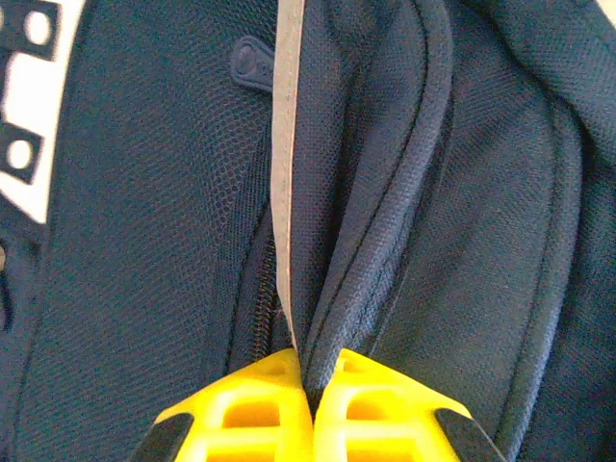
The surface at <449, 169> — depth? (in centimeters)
I'd say 9.8 centimeters.
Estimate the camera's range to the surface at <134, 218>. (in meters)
Somewhere near 0.132 meters.
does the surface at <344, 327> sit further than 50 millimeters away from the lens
Yes.
